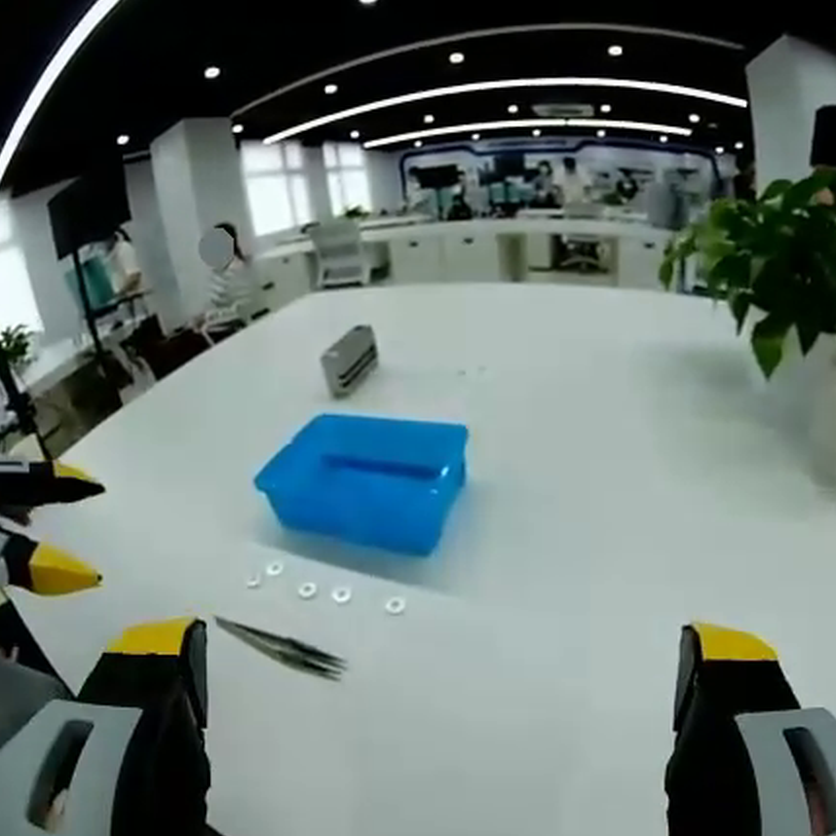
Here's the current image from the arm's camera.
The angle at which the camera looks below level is 31°.
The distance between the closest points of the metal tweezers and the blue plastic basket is 9.7 centimeters.
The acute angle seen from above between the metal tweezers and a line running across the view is 18°.
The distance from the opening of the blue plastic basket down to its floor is 5.1 centimeters.
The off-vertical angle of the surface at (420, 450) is 10°.
